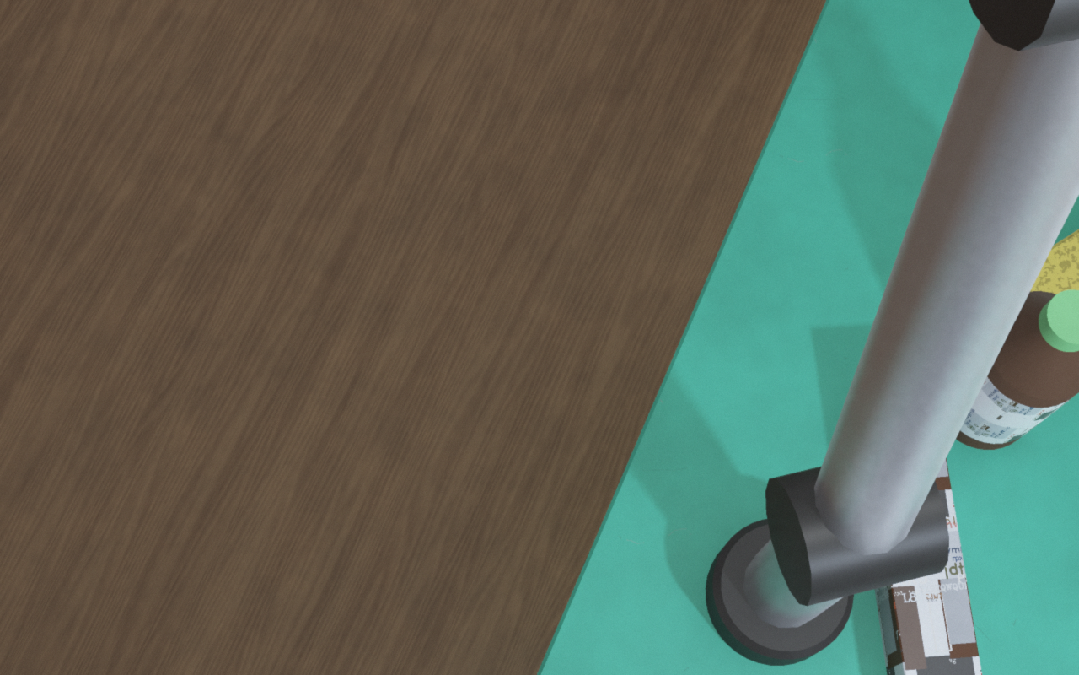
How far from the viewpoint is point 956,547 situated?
0.937 m

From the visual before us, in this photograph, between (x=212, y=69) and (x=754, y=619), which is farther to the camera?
(x=212, y=69)

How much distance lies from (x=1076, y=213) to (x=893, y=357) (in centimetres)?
49.8

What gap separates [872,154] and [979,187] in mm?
558

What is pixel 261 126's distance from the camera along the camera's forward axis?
196.8cm

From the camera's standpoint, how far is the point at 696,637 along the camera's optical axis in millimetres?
949

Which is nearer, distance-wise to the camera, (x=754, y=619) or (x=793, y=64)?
(x=754, y=619)

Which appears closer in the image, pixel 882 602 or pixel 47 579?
pixel 882 602

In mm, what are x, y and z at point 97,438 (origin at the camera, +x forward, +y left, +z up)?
(1838, 490, -112)

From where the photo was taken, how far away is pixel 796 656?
0.916m

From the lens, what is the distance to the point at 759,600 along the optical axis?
2.941 ft

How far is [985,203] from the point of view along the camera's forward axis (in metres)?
0.507

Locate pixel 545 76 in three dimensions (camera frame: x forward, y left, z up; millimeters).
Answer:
(2011, -8, 317)

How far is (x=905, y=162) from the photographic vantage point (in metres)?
1.052

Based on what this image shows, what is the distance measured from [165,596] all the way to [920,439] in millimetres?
1295

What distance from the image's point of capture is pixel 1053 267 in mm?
1007

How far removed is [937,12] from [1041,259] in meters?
0.588

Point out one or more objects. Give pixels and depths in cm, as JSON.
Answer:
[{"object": "bottle", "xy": [1028, 372], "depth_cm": 88.5}]
